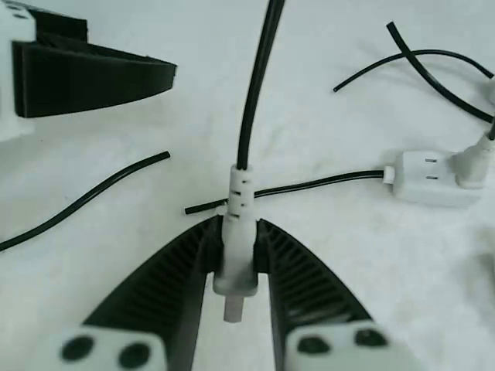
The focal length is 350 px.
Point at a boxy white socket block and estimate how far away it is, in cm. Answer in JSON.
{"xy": [425, 174], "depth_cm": 22.6}
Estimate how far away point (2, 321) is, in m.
0.206
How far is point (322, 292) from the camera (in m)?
0.093
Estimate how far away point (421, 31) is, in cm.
31.2
